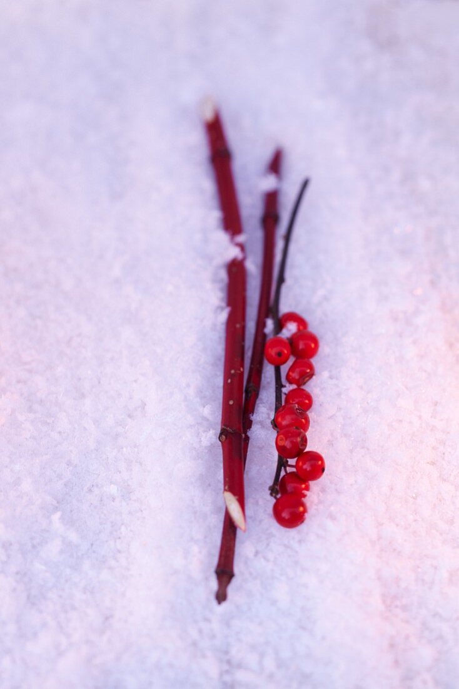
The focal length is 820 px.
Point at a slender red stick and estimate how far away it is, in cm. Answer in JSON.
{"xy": [253, 370], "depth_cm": 22.5}
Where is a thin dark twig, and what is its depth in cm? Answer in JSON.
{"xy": [277, 322], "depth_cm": 23.2}
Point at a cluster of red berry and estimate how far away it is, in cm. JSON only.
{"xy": [295, 419], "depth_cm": 20.7}
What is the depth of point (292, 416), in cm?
20.8
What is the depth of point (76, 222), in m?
0.258
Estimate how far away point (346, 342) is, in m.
0.235
